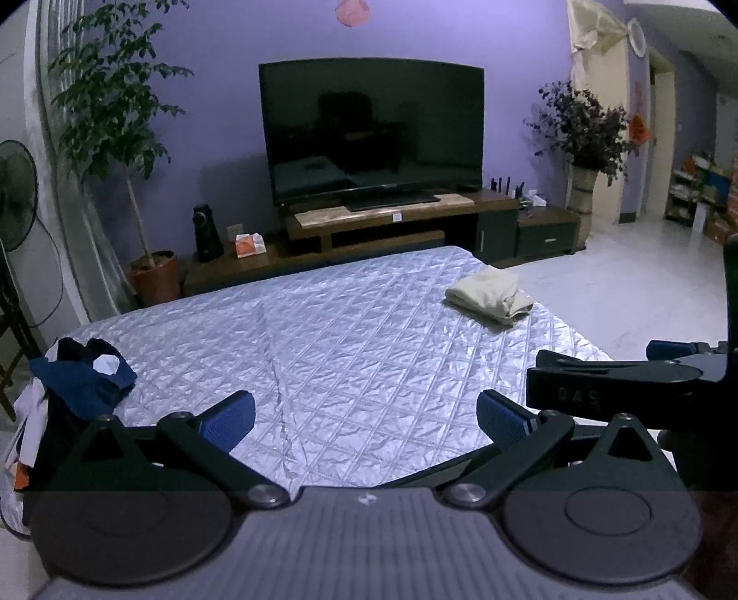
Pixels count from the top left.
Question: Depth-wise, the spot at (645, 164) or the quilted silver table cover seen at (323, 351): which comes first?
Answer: The quilted silver table cover seen at (323, 351).

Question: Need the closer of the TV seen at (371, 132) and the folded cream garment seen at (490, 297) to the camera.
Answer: The folded cream garment, it seems.

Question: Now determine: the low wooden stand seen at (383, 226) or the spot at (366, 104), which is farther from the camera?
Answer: Looks like the low wooden stand seen at (383, 226).

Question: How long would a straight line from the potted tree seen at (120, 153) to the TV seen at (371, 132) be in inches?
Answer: Approximately 36.7 inches.

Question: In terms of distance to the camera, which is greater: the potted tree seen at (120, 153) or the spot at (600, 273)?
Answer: The spot at (600, 273) is further away.

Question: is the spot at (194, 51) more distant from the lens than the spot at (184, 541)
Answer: yes

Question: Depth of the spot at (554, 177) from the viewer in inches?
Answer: Depth: 70.4 inches.

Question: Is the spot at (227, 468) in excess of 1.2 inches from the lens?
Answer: yes

